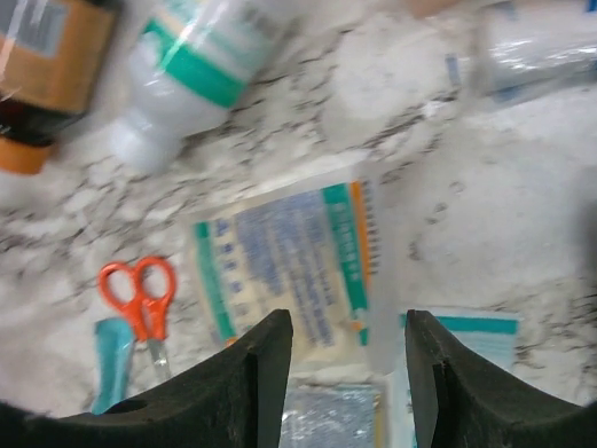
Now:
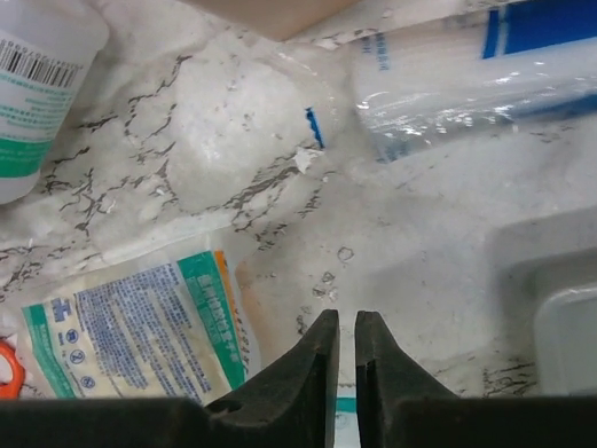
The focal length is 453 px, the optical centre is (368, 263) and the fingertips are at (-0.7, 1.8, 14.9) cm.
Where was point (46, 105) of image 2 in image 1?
[255, 54]
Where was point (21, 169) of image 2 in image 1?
[229, 100]
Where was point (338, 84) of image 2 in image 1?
[462, 50]
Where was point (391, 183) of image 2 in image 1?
[499, 129]
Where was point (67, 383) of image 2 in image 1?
[219, 287]
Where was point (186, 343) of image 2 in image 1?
[318, 259]
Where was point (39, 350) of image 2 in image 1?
[200, 259]
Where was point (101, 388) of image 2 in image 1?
[247, 293]
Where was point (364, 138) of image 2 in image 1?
[481, 91]
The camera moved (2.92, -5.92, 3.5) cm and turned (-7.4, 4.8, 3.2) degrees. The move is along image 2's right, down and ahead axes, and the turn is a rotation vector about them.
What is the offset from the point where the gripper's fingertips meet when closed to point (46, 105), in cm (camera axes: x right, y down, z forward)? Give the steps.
Same point in image 1: (255, 54)
Lens distortion: small
Without the rotation = (255, 54) rotated by (7.4, -4.8, -3.2) degrees = (189, -20)
Disparity in x = 189 − 46 = 143 px
Pixels from centre = 189 − 368 = -179 px
Depth = (focal length × move right − pixels from centre × move ahead) ÷ disparity = (453 × 2.92 − (-179) × 3.5) ÷ 143 = (1322.76 − (-626.5)) ÷ 143 = 1949.26 ÷ 143 = 13.6 cm
Right of the camera = (x − centre x) × depth ÷ focal length = (46 − 368) × 13.6 ÷ 453 = -9.7 cm
Down from the camera = (y − centre y) × depth ÷ focal length = (105 − 263) × 13.6 ÷ 453 = -4.7 cm
Offset = (right, down, depth) − fingertips = (-9.7, -4.7, 13.6) − (-0.7, 1.8, 14.9) = (-9.0, -6.5, -1.3) cm
Would the fingertips close on that exact spot? no
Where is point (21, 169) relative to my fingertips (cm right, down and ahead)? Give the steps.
Same point in image 1: (229, 100)
Lens distortion: small
Without the rotation = (229, 100) rotated by (7.4, -4.8, -3.2) degrees = (165, 34)
Disparity in x = 165 − 21 = 144 px
Pixels from centre = 165 − 368 = -203 px
Depth = (focal length × move right − pixels from centre × move ahead) ÷ disparity = (453 × 2.92 − (-203) × 3.5) ÷ 144 = (1322.76 − (-710.5)) ÷ 144 = 2033.26 ÷ 144 = 14.1 cm
Right of the camera ≈ -11.0 cm
Down from the camera ≈ -3.0 cm
Offset = (right, down, depth) − fingertips = (-11.0, -3.0, 14.1) − (-0.7, 1.8, 14.9) = (-10.3, -4.8, -0.8) cm
Would the fingertips close on that exact spot? no
